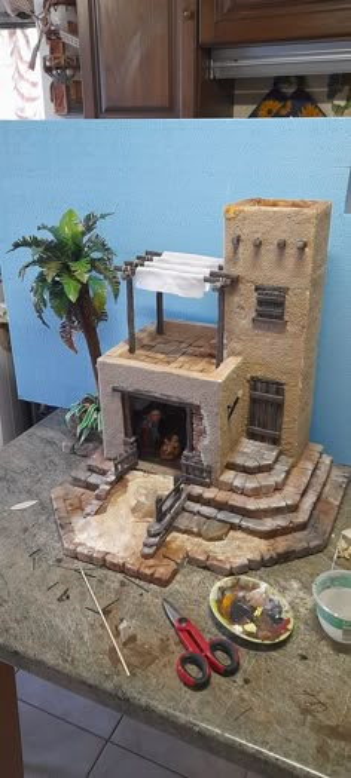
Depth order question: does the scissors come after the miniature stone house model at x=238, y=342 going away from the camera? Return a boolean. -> False
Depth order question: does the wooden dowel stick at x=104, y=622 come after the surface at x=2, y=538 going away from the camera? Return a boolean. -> False
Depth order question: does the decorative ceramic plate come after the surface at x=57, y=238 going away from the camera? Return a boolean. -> False
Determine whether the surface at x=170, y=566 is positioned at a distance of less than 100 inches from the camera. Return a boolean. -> True
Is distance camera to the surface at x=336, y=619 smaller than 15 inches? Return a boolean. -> False
